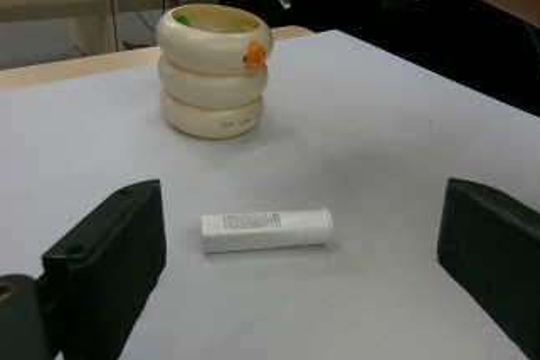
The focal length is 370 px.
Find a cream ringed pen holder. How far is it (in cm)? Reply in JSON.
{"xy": [216, 41], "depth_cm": 28.8}
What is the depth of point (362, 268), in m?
0.253
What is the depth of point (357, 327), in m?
0.218
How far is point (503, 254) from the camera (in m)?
0.077
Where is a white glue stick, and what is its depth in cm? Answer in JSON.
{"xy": [248, 231], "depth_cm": 23.8}
